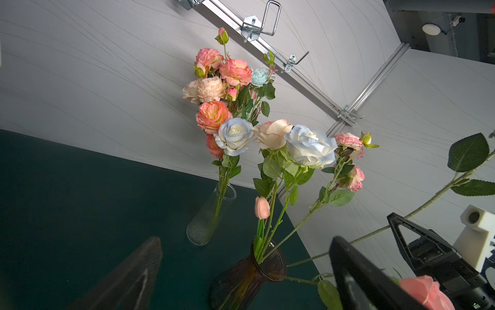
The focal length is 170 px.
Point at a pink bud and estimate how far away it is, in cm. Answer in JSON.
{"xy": [262, 206], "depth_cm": 37.4}
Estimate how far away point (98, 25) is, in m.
0.447
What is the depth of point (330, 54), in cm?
67.8
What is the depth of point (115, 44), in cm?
47.7
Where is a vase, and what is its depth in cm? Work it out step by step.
Pixel: (201, 227)
Edge pixels: (202, 206), (220, 220)
Span in the image = √((220 - 202)² + (220 - 206)²) = 23 px
True span ≈ 6.7 cm
Depth = focal length × true span / span in the image = 170 × 6.7 / 23 = 49.5 cm
